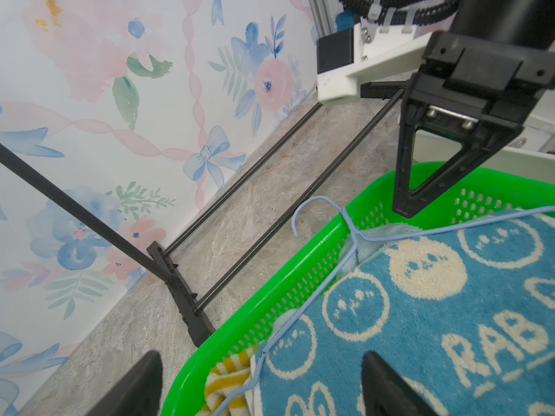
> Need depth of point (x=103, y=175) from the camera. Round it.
48 cm
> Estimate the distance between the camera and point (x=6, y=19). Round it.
37 cm
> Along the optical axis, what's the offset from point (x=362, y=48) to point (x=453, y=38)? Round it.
-4 cm
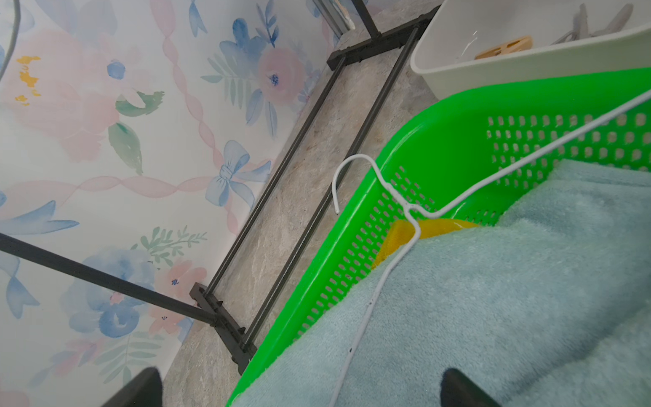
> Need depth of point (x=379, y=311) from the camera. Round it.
19 cm
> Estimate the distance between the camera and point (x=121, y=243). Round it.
49 cm
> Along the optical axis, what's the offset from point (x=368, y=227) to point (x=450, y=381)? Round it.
-17 cm
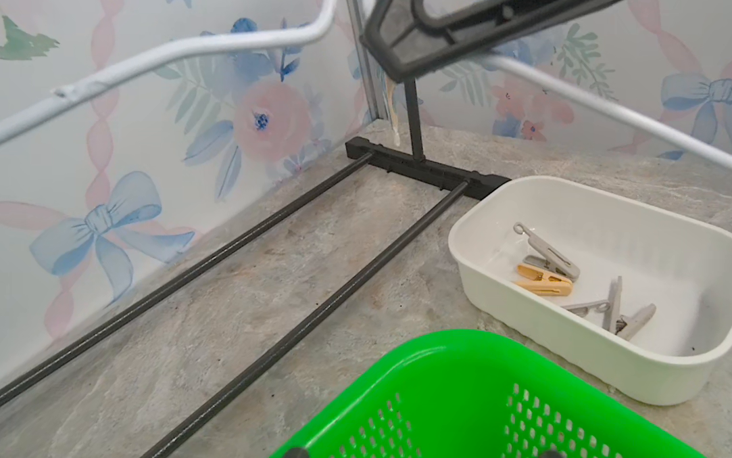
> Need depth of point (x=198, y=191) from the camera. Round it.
67 cm
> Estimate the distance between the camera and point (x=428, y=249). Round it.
53 cm
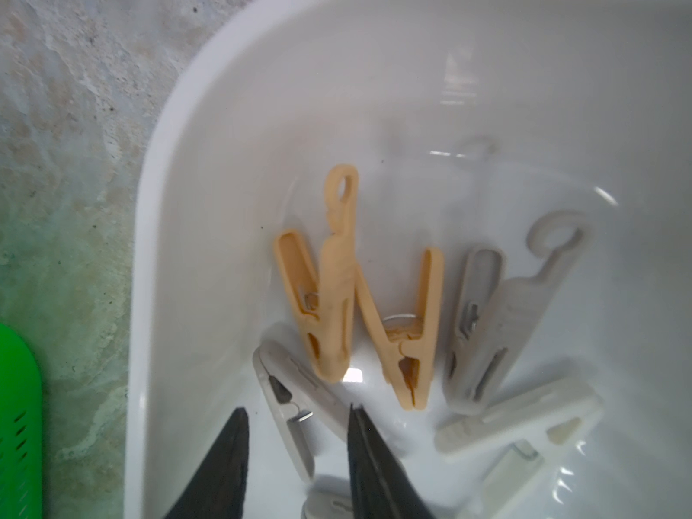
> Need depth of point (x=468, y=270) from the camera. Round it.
11 cm
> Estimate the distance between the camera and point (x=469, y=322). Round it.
11 cm
